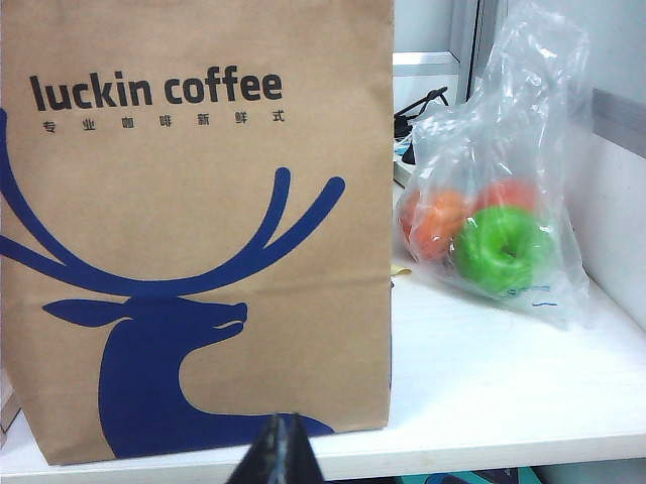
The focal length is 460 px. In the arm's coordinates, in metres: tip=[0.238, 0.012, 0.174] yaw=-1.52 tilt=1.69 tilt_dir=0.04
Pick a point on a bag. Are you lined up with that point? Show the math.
Bag: pixel (482, 217)
Going straight down, the gripper lands: below the image
Gap right in the image ≈ 0.132 m
Gap up in the image ≈ 0.289 m
Image right, in the arm's axes = (cos(yaw), sin(yaw)) = (cos(-1.52), sin(-1.52)) = (0.051, -0.999)
Image up, in the arm's axes = (-sin(yaw), cos(yaw)) = (0.999, 0.051)
Move = gap right * image right + gap up * image up = 0.132 * (0.051, -0.999) + 0.289 * (0.999, 0.051) = (0.295, -0.117) m
Goal = tip + move = (0.238, 0.012) + (0.295, -0.117) = (0.533, -0.105) m
Length of the move = sqrt(0.295^2 + (-0.117)^2) = 0.317 m
Lined up (within 0.02 m)? 0.317 >= 0.02, so no
